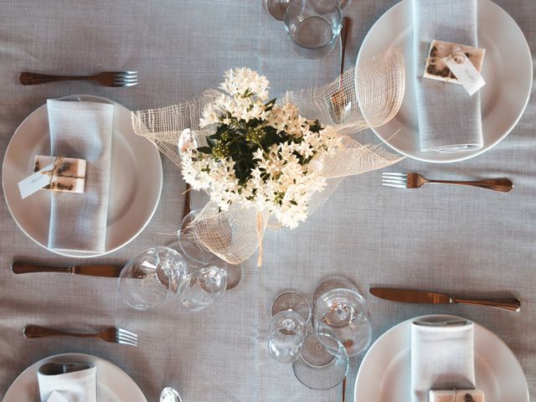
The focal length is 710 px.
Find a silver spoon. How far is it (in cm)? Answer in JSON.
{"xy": [340, 95], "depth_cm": 109.4}
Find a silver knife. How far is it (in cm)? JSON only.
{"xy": [441, 299], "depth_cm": 109.9}
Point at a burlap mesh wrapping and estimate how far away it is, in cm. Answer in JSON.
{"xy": [313, 105], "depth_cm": 109.1}
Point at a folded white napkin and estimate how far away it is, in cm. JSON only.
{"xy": [95, 150], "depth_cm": 111.2}
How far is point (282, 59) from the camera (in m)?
1.138
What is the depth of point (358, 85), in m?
1.080
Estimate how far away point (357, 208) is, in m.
1.127
